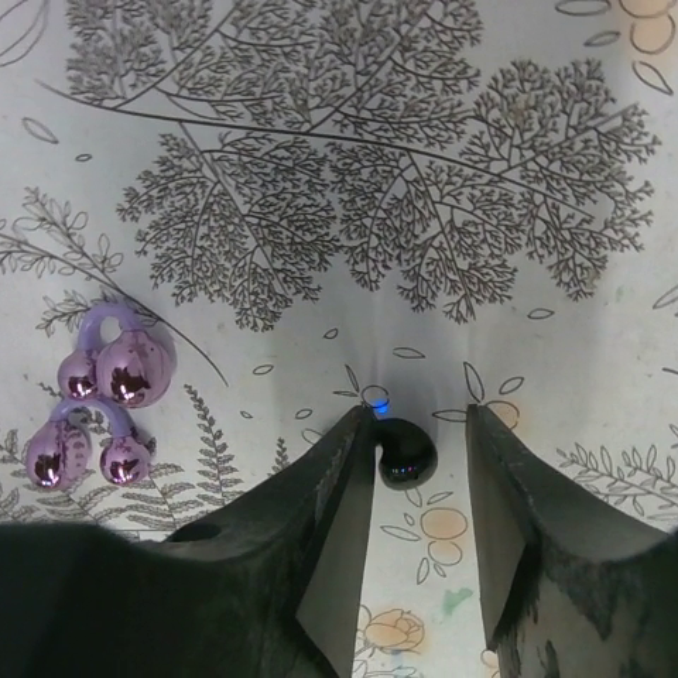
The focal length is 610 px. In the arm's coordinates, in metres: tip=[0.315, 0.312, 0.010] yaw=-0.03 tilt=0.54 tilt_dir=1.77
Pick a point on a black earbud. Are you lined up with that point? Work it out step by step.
Black earbud: pixel (406, 451)
Going straight down, the gripper lands at: (424, 410)
Error right in the image: about -0.005 m
Error up in the image: about -0.010 m
Image right, in the arm's axes = (cos(yaw), sin(yaw)) = (cos(-0.03), sin(-0.03)) = (1.000, -0.030)
Image up, in the arm's axes = (-sin(yaw), cos(yaw)) = (0.030, 1.000)
Move = error right * image right + error up * image up = -0.005 * (1.000, -0.030) + (-0.010) * (0.030, 1.000) = (-0.005, -0.010) m
Target = tip + move = (0.315, 0.312) + (-0.005, -0.010) = (0.310, 0.302) m
Length of the move = sqrt((-0.005)^2 + (-0.010)^2) = 0.011 m
Lined up (within 0.02 m)? 0.011 < 0.02, so yes
